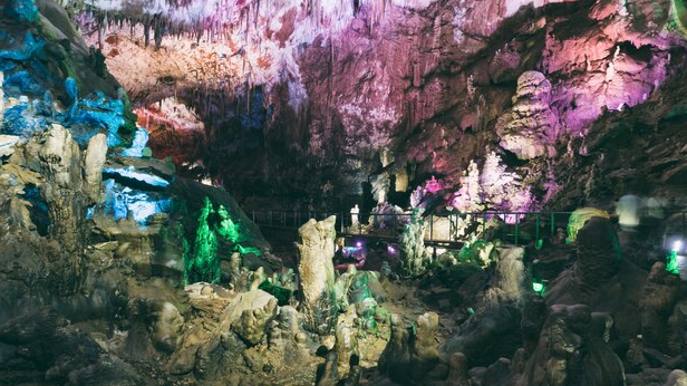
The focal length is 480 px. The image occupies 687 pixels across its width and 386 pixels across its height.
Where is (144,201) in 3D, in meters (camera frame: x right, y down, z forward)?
(-5.81, 0.24, 14.02)

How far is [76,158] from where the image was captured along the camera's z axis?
9287mm

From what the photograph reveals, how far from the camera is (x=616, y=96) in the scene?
18.1m

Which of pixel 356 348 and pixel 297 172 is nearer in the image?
pixel 356 348

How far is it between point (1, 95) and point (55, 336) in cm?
597

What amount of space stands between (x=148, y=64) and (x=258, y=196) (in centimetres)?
933

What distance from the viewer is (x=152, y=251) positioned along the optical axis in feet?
37.3

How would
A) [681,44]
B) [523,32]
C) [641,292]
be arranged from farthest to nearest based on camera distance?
[523,32]
[681,44]
[641,292]

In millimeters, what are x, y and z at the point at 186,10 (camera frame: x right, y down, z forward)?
(-6855, -7977, 20997)

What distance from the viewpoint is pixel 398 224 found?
2038 cm

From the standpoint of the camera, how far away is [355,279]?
1062cm

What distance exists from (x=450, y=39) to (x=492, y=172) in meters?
6.93

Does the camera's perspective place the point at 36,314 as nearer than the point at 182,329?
Yes

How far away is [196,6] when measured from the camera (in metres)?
20.8

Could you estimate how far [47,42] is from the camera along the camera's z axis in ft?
53.2

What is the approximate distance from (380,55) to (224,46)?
7.52 metres

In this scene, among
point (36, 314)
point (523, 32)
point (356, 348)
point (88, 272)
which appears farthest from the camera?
point (523, 32)

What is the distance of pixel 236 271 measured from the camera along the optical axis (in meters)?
11.0

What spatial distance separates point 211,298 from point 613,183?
12.8 metres

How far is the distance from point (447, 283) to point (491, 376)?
805 centimetres

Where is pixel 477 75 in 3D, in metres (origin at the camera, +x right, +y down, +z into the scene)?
(6.33, -5.55, 22.63)

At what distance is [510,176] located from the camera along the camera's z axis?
1967cm

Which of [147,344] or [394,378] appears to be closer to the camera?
[394,378]
